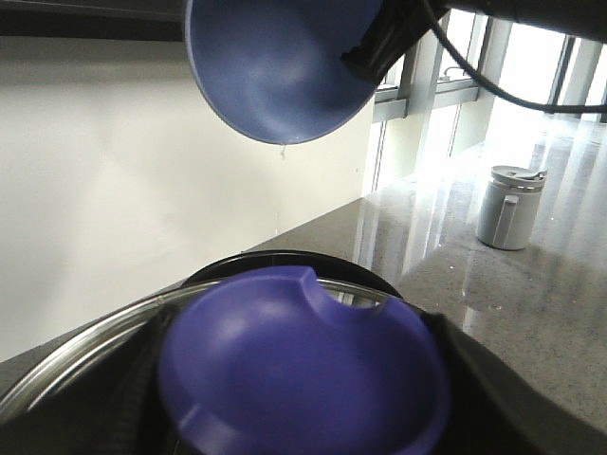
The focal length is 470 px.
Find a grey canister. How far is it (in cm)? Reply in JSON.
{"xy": [513, 194], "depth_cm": 74.4}
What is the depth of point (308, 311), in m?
0.099
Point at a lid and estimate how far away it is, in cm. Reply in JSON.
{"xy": [513, 175], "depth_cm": 77.8}
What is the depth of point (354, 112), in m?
0.344
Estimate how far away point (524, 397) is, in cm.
7.1
